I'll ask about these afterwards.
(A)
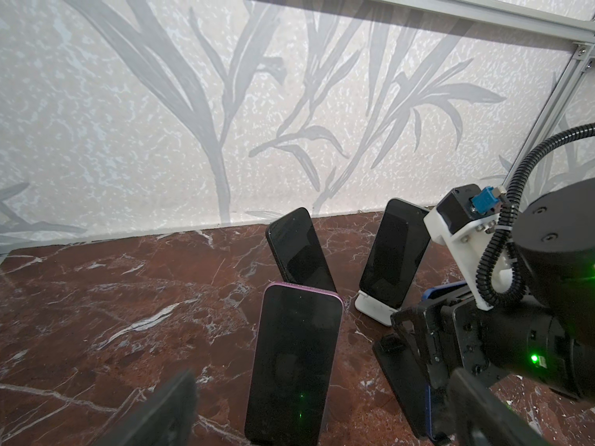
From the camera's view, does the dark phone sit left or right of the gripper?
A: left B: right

B

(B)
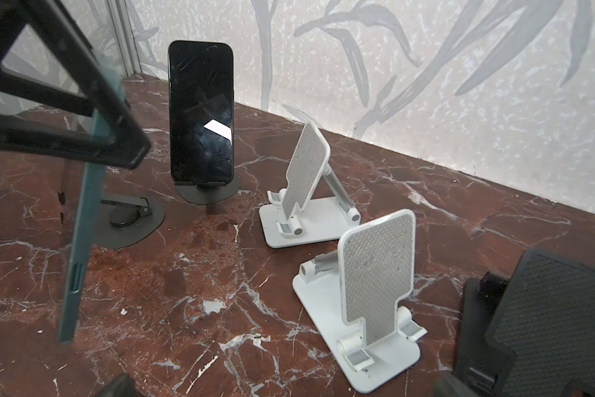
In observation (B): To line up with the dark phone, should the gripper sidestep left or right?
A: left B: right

A

